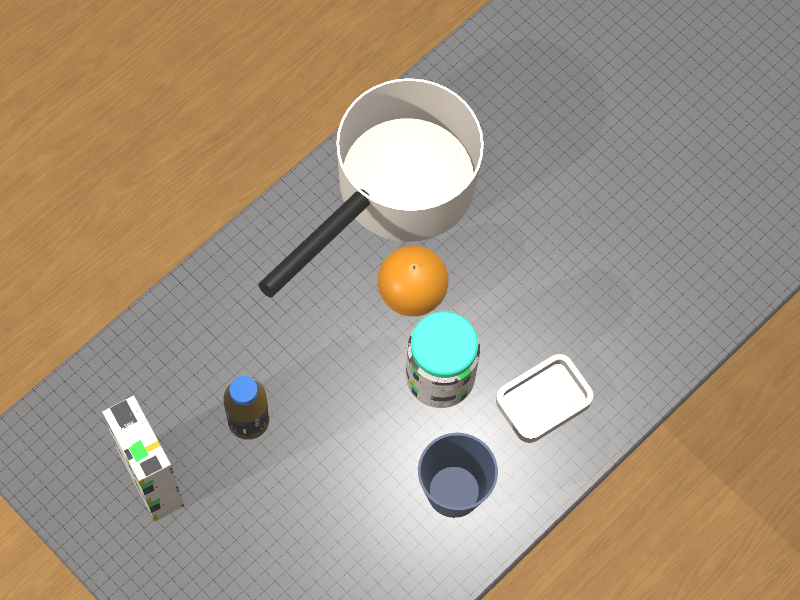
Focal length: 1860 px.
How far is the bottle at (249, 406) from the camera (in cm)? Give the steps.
True span: about 4.7 cm
Edges: (225, 411), (267, 403)
Apparent span = sqrt((267 - 225)^2 + (411 - 403)^2) = 43 px
Distance from the camera = focal length * true span / apparent span = 1860 * 4.7 / 43 = 203.3 cm
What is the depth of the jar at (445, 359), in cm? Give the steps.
True span: about 7.8 cm
Edges: (407, 353), (477, 365)
Apparent span = sqrt((477 - 407)^2 + (365 - 353)^2) = 71 px
Distance from the camera = focal length * true span / apparent span = 1860 * 7.8 / 71 = 204.3 cm
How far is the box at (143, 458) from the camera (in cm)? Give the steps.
True span: about 4.1 cm
Edges: (126, 467), (161, 449)
Apparent span = sqrt((161 - 126)^2 + (467 - 449)^2) = 39 px
Distance from the camera = focal length * true span / apparent span = 1860 * 4.1 / 39 = 195.5 cm
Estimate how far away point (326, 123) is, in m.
3.085
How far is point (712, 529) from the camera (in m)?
2.846
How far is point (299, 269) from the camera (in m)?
2.074
